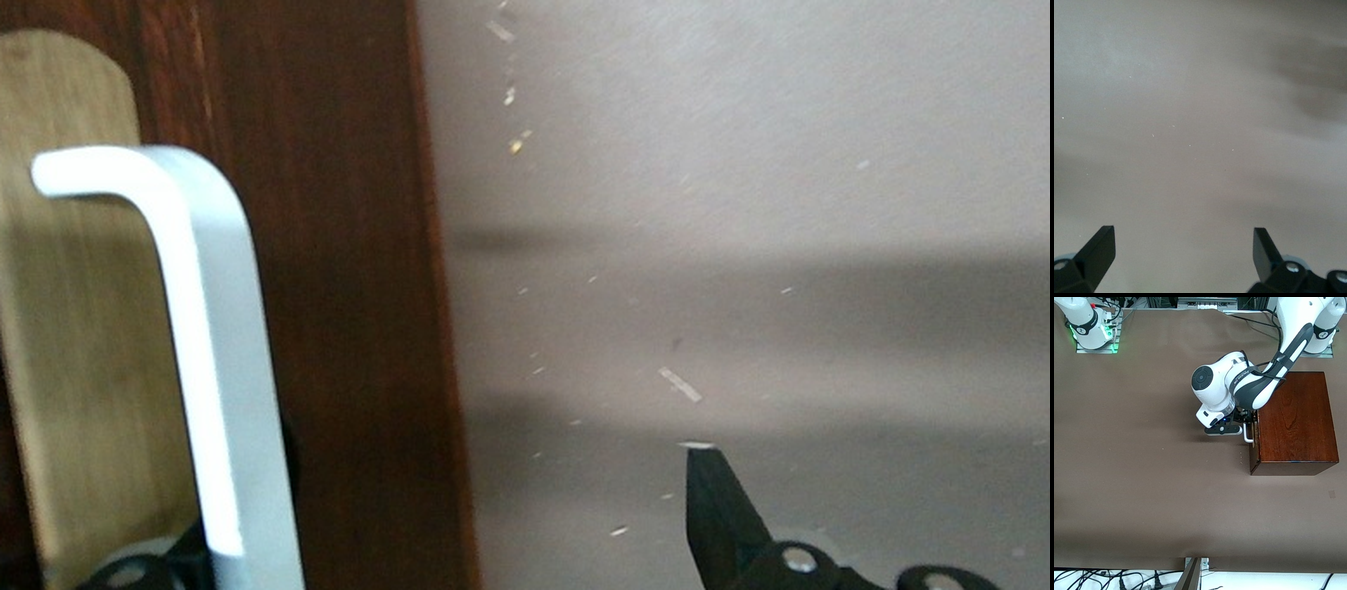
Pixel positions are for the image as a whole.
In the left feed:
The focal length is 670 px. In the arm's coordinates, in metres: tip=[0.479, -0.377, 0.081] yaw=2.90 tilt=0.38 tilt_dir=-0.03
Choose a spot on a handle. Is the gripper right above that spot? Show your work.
Handle: pixel (206, 354)
Going straight down, the gripper lands at: (594, 350)
Gap right in the image ≈ -0.022 m
Gap up in the image ≈ 0.050 m
Image right, in the arm's axes = (cos(yaw), sin(yaw)) = (cos(2.90), sin(2.90)) = (-0.971, 0.239)
Image up, in the arm's axes = (-sin(yaw), cos(yaw)) = (-0.239, -0.971)
Move = gap right * image right + gap up * image up = -0.022 * (-0.971, 0.239) + 0.050 * (-0.239, -0.971) = (0.009, -0.054) m
New position = tip + move = (0.479, -0.377) + (0.009, -0.054) = (0.488, -0.431) m
Distance to move = sqrt(0.009^2 + (-0.054)^2) = 0.055 m
Lined up (within 0.02 m)? 0.055 >= 0.02, so no
